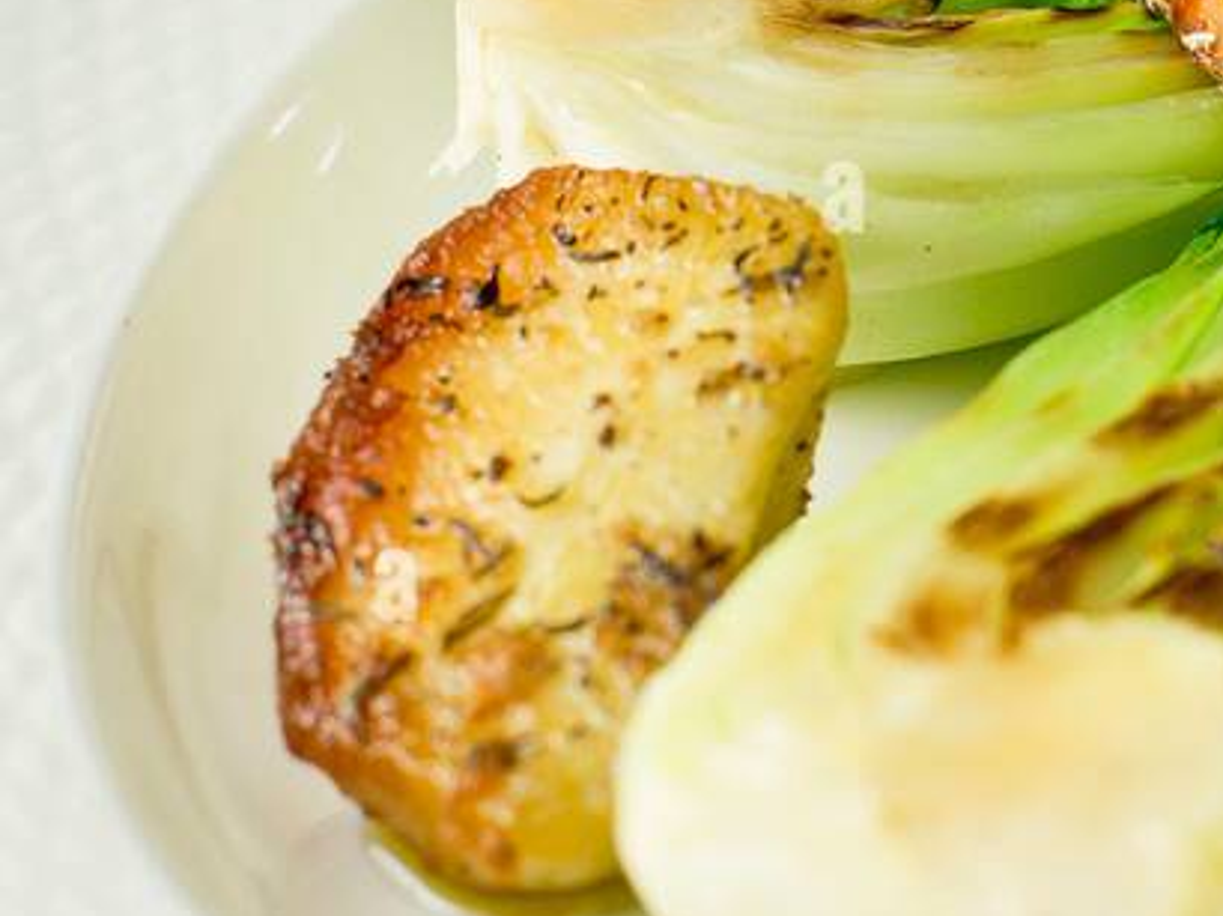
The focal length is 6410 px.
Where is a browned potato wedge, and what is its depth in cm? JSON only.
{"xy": [544, 502], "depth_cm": 42.0}
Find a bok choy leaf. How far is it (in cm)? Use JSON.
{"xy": [863, 61], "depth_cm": 46.5}
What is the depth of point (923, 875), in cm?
38.4
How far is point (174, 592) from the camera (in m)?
0.439
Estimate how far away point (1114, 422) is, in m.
0.424
